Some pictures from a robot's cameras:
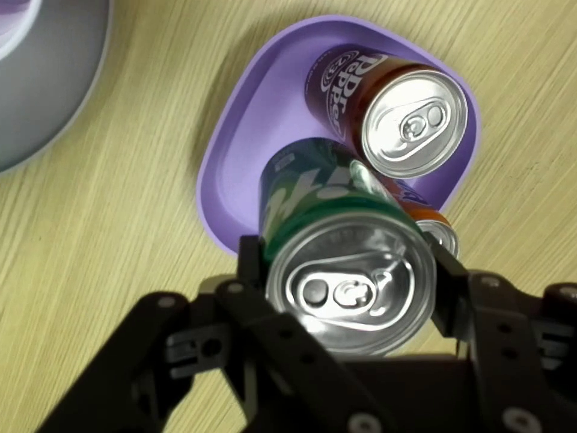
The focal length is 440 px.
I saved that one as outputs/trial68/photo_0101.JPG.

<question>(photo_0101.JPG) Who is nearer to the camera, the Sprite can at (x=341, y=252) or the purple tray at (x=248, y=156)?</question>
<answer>Sprite can</answer>
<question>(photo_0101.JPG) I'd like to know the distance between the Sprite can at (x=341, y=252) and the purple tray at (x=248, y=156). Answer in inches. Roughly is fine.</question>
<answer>8</answer>
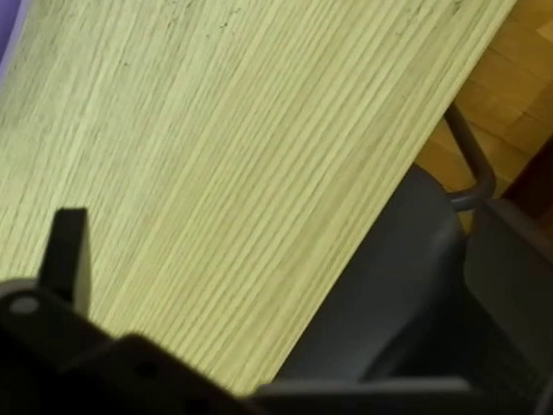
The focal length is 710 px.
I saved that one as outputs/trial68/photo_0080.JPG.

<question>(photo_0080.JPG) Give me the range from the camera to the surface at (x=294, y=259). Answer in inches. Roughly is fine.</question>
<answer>17</answer>
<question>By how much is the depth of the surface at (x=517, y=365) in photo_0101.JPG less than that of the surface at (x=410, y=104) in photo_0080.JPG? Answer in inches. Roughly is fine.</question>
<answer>12</answer>
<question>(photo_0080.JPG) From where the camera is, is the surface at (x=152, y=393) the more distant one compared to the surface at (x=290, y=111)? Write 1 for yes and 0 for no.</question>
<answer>0</answer>
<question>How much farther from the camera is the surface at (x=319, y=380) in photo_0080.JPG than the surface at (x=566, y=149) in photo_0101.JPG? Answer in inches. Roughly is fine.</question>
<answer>20</answer>
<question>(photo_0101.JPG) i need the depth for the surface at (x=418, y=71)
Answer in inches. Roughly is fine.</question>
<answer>9</answer>
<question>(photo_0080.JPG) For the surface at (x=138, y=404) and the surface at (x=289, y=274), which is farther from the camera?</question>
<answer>surface at (x=289, y=274)</answer>
